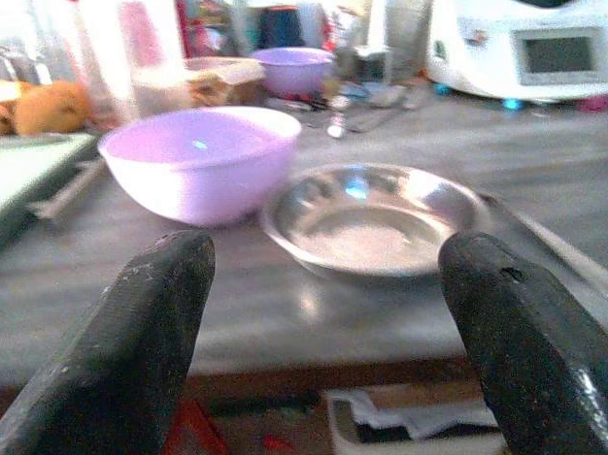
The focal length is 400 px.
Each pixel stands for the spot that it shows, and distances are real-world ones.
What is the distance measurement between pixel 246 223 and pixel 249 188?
0.132ft

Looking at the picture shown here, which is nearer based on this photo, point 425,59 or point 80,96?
point 80,96

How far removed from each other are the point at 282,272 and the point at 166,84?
0.29 meters

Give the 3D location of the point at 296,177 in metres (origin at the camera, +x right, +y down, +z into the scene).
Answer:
(-0.005, -0.037, 0.290)

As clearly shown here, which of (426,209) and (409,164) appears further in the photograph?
(409,164)

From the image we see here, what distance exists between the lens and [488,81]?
52.7 centimetres

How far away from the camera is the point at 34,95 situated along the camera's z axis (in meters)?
0.48

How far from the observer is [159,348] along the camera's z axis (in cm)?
6.6

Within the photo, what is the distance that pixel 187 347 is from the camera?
83 millimetres

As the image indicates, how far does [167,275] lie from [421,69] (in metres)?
0.77

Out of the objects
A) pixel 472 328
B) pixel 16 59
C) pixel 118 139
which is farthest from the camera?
pixel 16 59

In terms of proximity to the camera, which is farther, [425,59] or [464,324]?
[425,59]

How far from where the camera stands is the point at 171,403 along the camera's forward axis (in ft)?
0.24

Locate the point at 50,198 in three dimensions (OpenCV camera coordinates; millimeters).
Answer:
(-218, -25, 333)

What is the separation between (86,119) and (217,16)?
0.944ft

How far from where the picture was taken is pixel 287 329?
0.20 meters

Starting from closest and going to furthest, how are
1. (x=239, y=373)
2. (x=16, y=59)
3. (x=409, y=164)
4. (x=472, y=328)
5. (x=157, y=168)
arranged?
(x=472, y=328) < (x=239, y=373) < (x=157, y=168) < (x=409, y=164) < (x=16, y=59)

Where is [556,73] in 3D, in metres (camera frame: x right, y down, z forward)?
(0.339, -0.208, 0.523)

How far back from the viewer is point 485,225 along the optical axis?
0.22 metres

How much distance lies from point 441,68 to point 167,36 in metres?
0.41

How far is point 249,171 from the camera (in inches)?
9.80

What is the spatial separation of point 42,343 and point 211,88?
0.39 m

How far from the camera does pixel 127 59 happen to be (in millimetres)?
389
